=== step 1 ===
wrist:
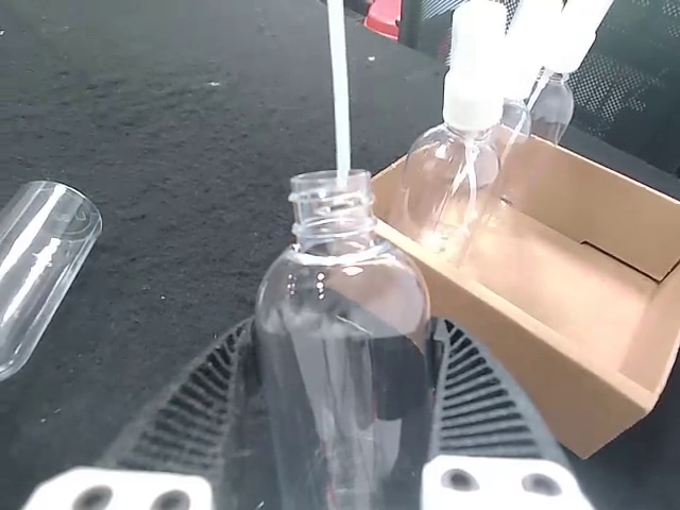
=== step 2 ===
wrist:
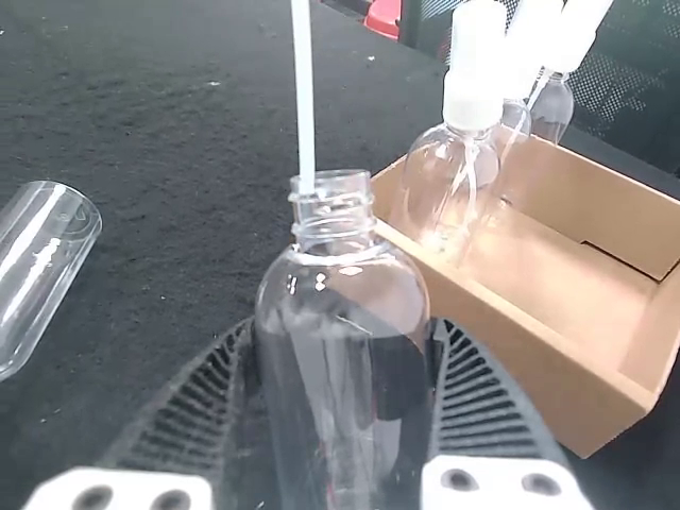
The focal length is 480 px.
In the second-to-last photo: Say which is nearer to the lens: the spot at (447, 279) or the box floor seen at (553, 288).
The spot at (447, 279).
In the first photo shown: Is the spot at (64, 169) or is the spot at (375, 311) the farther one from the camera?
The spot at (64, 169).
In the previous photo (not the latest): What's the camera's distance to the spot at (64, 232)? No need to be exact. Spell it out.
Twenty-two centimetres.
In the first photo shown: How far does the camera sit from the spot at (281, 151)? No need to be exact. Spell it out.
Thirty-three centimetres.
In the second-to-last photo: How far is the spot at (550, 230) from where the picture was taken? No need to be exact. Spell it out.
Thirty centimetres.
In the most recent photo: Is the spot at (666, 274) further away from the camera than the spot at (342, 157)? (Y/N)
N.
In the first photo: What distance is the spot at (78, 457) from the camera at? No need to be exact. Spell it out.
Nineteen centimetres.
